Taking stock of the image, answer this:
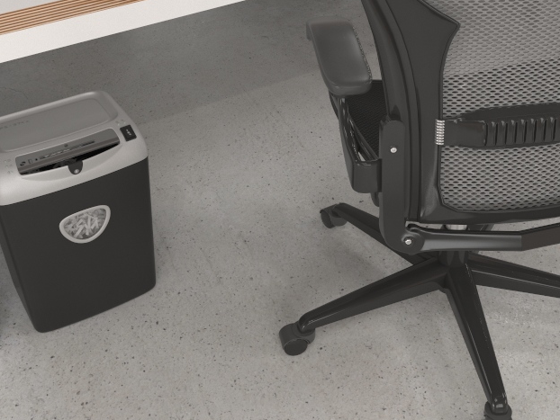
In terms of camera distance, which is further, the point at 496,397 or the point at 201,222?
the point at 201,222

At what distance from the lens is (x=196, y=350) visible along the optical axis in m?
1.79

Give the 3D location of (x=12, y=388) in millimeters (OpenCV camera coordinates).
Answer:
(-567, 377, 1718)

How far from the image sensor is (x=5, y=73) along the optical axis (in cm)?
288

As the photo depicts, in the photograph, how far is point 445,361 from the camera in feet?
5.76

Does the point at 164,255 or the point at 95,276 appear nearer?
the point at 95,276

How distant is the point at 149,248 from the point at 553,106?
0.96 metres

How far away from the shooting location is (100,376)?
1.74m

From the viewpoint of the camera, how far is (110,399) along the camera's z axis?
1691mm

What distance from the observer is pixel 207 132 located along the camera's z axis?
2.52 metres

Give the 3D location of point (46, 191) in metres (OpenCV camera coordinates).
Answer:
(-0.47, -0.04, 1.61)

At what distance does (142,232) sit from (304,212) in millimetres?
527

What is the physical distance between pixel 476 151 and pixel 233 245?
0.87m

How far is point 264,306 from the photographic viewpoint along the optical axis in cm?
190

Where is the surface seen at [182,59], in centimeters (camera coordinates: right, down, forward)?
(-37, -56, 294)

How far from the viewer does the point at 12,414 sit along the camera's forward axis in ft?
5.47

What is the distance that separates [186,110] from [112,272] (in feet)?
3.09

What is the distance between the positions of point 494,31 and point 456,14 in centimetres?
7

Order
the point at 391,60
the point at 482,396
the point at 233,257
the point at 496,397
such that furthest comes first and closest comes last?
the point at 233,257 → the point at 482,396 → the point at 496,397 → the point at 391,60

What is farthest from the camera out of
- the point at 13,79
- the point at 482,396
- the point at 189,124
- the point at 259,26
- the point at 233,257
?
the point at 259,26

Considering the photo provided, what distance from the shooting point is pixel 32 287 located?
1738 mm

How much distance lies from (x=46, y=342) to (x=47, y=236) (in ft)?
0.94

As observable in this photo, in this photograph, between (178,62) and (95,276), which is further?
(178,62)
